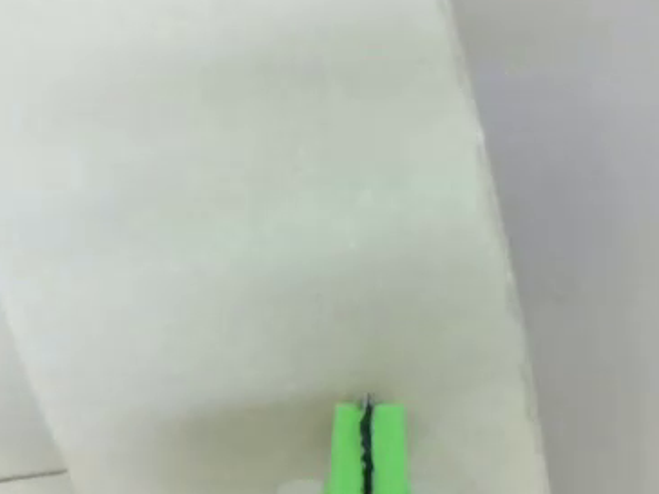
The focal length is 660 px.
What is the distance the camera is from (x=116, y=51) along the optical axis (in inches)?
5.61

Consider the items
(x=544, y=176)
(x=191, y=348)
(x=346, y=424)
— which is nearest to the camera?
(x=346, y=424)

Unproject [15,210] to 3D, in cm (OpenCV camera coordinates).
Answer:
(-7.8, -0.9, 15.0)

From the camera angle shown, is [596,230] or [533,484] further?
[596,230]

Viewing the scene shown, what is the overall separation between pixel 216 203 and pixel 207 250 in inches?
0.44

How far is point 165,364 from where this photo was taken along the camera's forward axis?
0.156 m

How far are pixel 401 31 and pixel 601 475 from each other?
24.2 centimetres

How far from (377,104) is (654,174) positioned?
0.173 meters

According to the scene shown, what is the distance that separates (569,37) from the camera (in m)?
0.247

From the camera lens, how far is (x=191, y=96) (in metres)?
0.144

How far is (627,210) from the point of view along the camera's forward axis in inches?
10.24

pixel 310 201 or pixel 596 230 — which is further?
pixel 596 230

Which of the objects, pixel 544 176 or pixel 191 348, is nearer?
pixel 191 348

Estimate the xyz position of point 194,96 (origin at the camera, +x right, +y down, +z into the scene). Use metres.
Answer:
(-0.031, -0.034, 0.144)

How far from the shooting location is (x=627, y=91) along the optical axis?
0.251 m

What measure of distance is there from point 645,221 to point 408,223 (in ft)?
0.540

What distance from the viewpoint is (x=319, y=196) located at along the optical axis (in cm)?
14.8

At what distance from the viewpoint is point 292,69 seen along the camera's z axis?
14.3 cm

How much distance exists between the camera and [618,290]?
266 mm

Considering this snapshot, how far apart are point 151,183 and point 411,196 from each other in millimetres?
60

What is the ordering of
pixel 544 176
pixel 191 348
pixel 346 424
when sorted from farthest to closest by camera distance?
pixel 544 176, pixel 191 348, pixel 346 424

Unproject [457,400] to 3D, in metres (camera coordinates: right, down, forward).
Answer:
(0.031, 0.038, 0.156)

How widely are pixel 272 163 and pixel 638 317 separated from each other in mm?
201
